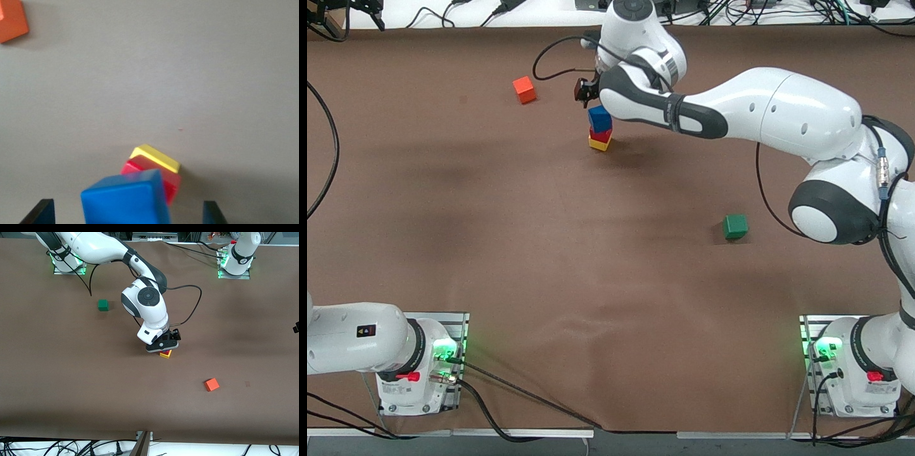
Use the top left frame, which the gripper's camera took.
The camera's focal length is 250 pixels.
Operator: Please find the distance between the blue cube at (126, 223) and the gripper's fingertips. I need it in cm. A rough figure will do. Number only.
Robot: 1
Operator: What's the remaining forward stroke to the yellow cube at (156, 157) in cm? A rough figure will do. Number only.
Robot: 11
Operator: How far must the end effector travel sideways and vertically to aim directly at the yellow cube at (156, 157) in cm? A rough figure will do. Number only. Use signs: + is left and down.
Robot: [-2, 0]
